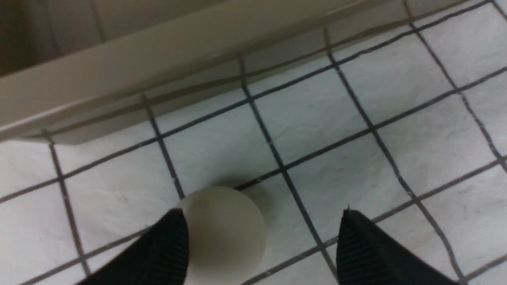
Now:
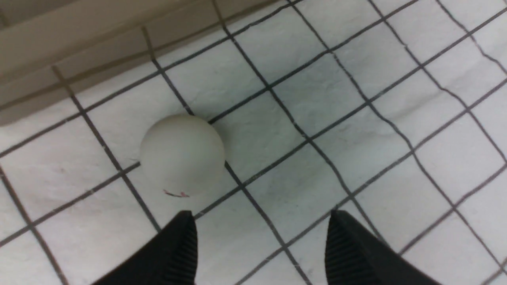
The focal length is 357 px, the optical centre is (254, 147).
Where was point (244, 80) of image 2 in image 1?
[343, 117]
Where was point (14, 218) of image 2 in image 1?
[67, 247]
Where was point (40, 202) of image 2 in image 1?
[96, 233]
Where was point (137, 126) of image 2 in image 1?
[213, 160]
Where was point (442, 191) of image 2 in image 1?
out of view
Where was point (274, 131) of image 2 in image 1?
[374, 184]
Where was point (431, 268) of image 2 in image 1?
out of view
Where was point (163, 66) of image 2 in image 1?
[253, 94]
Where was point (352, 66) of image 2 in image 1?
[484, 112]
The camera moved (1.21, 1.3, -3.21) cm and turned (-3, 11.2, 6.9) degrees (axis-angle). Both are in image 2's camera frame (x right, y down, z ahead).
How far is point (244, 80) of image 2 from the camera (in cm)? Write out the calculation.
Same point in image 1: (343, 117)
Lens distortion: small
Without the rotation = (343, 117) rotated by (3, -11.2, -6.9) degrees = (267, 93)
Parallax in x = 267 - 244 = 23 px
Pixels from centre = 267 - 254 = 13 px
Depth = (focal length * move right - pixels from centre * move ahead) / parallax = (357 * 1.21 - 13 * (-3.21)) / 23 = (431.97 - (-41.73)) / 23 = 473.7 / 23 = 20.6 cm
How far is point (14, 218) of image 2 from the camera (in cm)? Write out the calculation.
Same point in image 1: (67, 247)
Lens distortion: small
Without the rotation = (67, 247) rotated by (3, -11.2, -6.9) degrees = (-14, 267)
Parallax in y = 267 - 218 = 49 px
Pixels from centre = 267 - 147 = 120 px
Depth = (focal length * move down - pixels from centre * move ahead) / parallax = (357 * 1.3 - 120 * (-3.21)) / 49 = (464.1 - (-385.2)) / 49 = 849.3 / 49 = 17.3 cm
